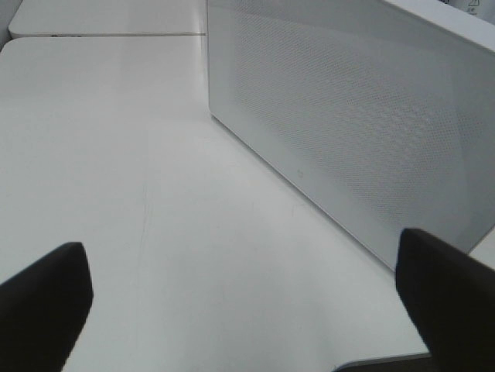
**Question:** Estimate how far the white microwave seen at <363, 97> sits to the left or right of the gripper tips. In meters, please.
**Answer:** 0.100 meters to the right.

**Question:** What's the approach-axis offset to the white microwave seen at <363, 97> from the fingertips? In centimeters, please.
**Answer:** 21.3 centimeters.

